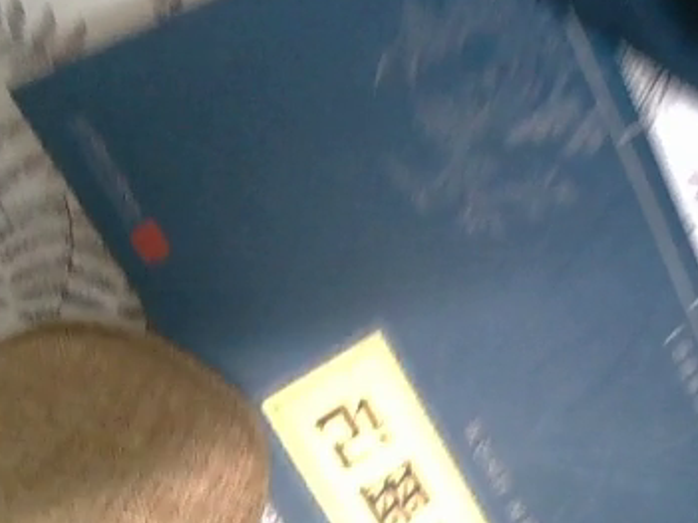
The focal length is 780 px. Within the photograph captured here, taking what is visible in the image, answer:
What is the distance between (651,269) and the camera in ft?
0.631

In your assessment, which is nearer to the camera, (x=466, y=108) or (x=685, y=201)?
(x=466, y=108)

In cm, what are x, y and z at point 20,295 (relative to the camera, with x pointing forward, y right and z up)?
(16.8, -6.6, -0.7)

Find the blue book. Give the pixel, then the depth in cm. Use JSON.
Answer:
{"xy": [408, 309], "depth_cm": 17.6}

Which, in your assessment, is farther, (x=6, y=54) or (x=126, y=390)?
(x=6, y=54)

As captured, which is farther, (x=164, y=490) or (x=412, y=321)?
(x=412, y=321)

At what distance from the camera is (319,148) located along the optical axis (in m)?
0.170

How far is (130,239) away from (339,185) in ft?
0.145

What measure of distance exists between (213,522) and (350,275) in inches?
2.31

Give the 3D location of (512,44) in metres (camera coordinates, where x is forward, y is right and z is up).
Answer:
(0.179, 0.038, 0.051)

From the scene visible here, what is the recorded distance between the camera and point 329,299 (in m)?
0.172

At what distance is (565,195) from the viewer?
185 mm

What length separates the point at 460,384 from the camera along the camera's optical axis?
180 millimetres

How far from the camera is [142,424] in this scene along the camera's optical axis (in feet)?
0.465

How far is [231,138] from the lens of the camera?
0.543 feet

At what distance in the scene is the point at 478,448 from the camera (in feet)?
0.597

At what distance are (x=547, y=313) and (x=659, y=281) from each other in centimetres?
3.4
